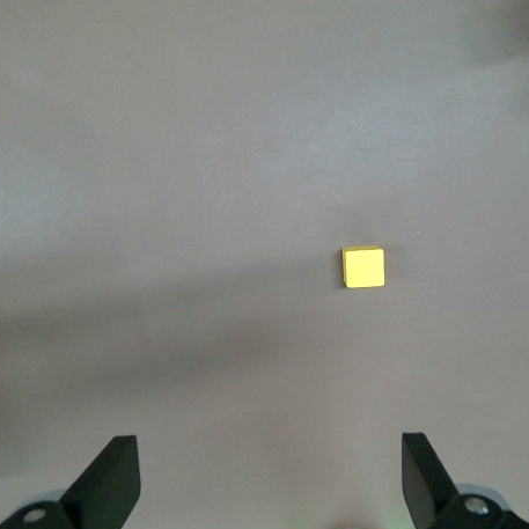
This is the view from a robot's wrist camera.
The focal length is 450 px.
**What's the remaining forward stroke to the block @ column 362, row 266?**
0.430 metres

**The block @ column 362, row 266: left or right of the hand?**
Right

